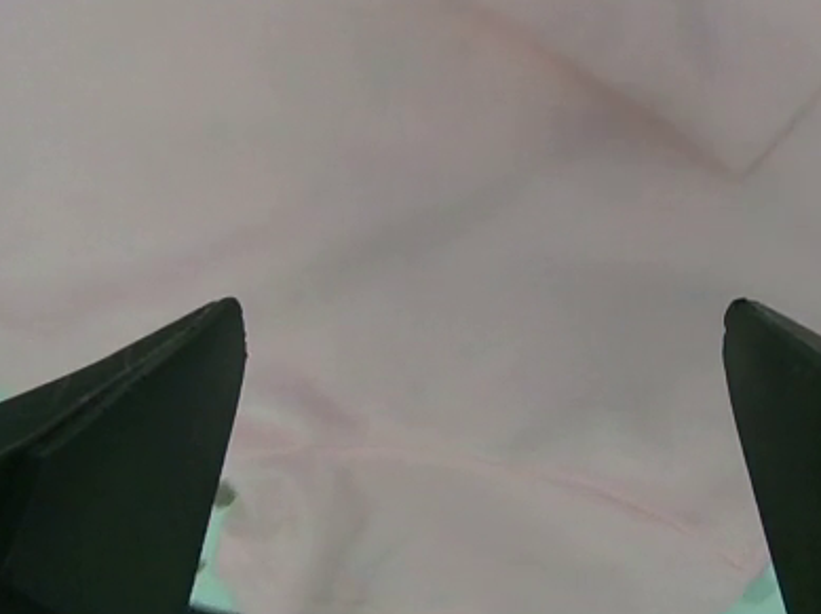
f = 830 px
Prompt: Fingertips to the pink cloth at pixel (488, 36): how far?
1: 23.6 cm 2: 2.7 cm 3: 11.4 cm 4: 5.5 cm
Response: 3

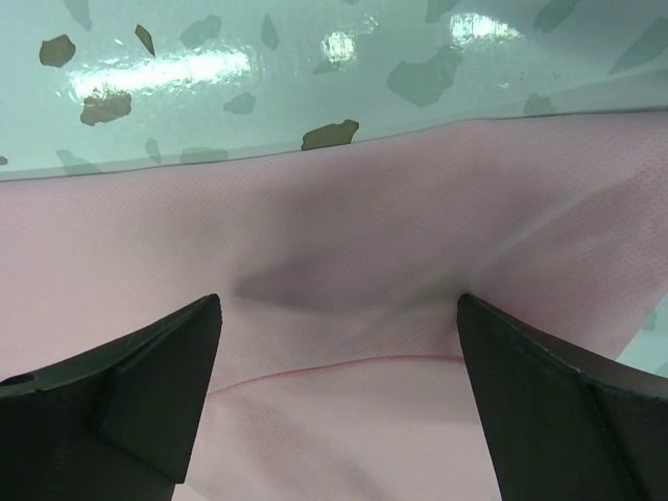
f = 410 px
Prompt: Fingertips to the pink cloth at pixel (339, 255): how far, in cm?
Response: 1.9 cm

